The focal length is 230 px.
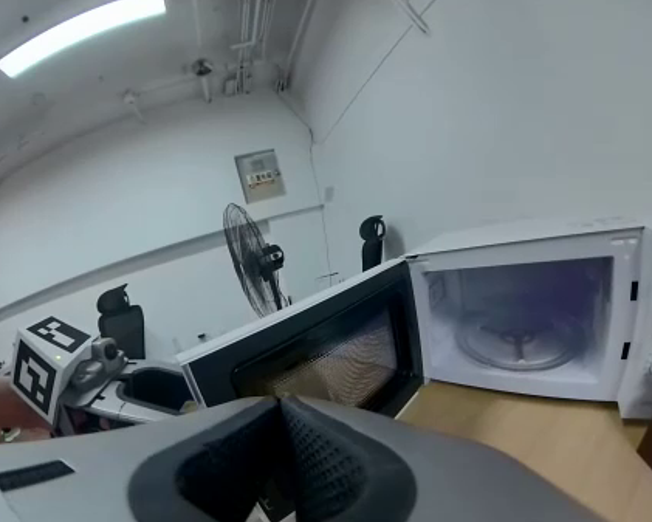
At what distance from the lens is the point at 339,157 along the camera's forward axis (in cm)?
241.3

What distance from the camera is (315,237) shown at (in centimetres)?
292.0

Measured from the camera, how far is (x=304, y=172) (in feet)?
9.39

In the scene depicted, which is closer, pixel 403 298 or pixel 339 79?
pixel 403 298

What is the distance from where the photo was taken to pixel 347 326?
303mm

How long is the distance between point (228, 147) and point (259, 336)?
292.0 cm

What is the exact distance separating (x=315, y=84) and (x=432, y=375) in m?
2.92

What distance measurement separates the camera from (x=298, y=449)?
8.1 cm

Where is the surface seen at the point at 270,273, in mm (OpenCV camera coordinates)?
(-361, 80, 1495)

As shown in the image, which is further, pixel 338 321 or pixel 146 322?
pixel 146 322

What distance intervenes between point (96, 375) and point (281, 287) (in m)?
2.66

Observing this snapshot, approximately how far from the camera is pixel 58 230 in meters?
1.69

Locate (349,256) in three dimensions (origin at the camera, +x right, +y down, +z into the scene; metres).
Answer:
(0.271, -0.054, 2.767)

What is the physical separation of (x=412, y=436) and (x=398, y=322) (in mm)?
339

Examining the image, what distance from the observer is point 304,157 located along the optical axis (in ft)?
9.39

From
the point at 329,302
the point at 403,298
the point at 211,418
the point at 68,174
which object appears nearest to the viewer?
the point at 211,418

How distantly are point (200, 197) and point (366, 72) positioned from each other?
2078mm

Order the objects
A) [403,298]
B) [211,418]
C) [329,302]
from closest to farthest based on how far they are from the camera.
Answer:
[211,418] → [329,302] → [403,298]

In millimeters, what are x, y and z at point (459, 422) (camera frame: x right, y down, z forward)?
(233, 256, 326)

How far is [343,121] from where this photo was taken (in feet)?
7.12

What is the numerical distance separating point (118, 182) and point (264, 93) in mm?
2144

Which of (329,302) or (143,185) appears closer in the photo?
(329,302)

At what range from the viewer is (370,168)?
80.07 inches
